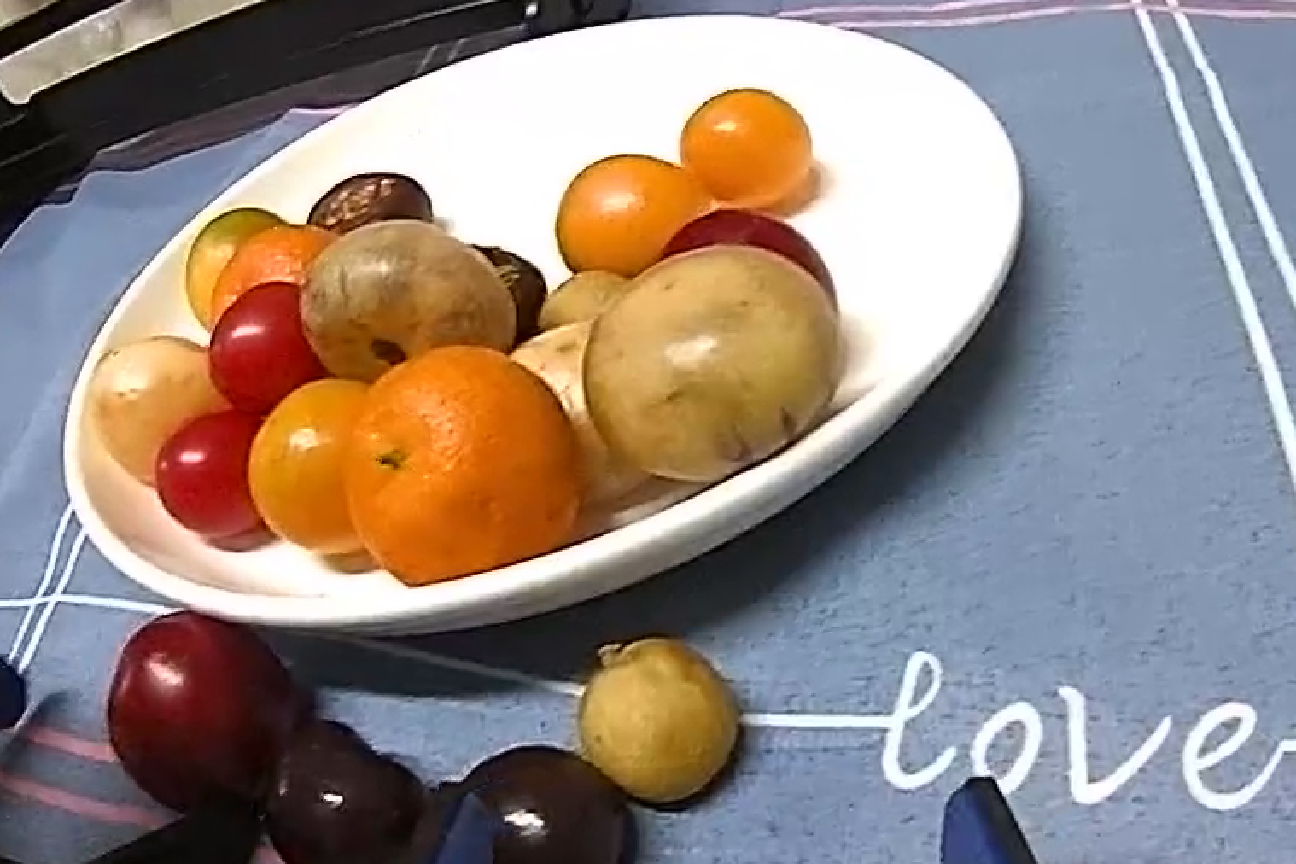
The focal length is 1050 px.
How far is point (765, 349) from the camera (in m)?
0.17
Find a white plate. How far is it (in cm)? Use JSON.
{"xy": [910, 144], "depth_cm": 26.3}
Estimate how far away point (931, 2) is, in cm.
34.8
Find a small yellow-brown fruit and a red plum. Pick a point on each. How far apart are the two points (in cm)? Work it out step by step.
Small yellow-brown fruit: at (663, 719), depth: about 16.6 cm
Red plum: at (202, 707), depth: about 17.4 cm
Gap across the image: about 8.6 cm
Depth gap = 17.4 - 16.6 = 0.8 cm
Distance = sqrt(gap across the image^2 + depth gap^2) = sqrt(8.6^2 + 0.8^2) = 8.6 cm
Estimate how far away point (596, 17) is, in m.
0.39
